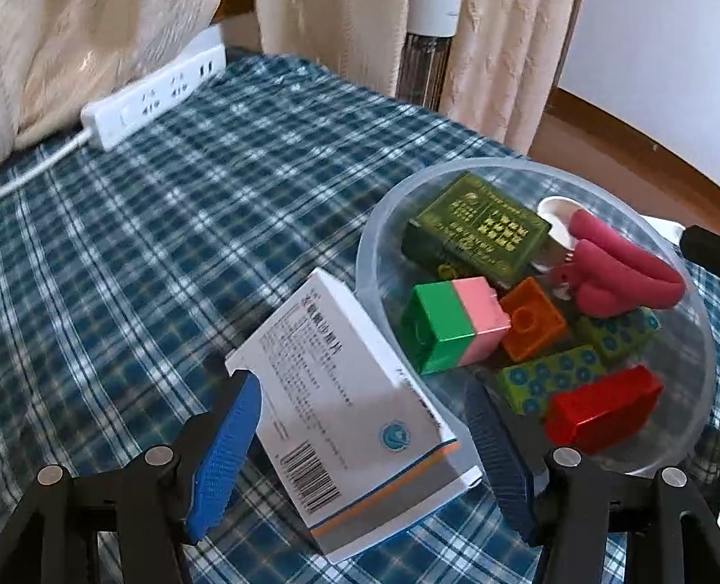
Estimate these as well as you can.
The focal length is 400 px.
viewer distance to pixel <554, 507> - 6.3 cm.
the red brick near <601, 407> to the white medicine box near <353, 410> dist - 10.8 cm.
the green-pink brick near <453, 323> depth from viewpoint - 17.0 cm.
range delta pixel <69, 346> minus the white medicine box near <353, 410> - 4.8 cm.
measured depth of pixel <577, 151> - 182.6 cm.
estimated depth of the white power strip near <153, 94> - 31.9 cm.
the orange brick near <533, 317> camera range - 18.2 cm.
